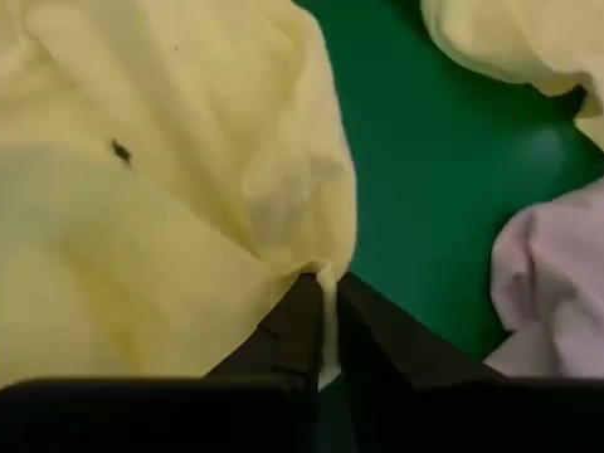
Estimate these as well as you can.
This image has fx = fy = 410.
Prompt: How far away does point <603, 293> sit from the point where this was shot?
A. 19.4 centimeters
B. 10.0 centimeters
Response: A. 19.4 centimeters

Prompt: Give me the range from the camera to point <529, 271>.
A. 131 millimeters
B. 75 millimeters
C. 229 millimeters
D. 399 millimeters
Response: C. 229 millimeters

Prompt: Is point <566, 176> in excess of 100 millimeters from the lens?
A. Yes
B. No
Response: A. Yes

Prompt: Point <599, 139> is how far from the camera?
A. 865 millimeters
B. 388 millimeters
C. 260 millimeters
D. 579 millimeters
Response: C. 260 millimeters

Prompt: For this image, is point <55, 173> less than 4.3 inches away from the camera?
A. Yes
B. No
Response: B. No

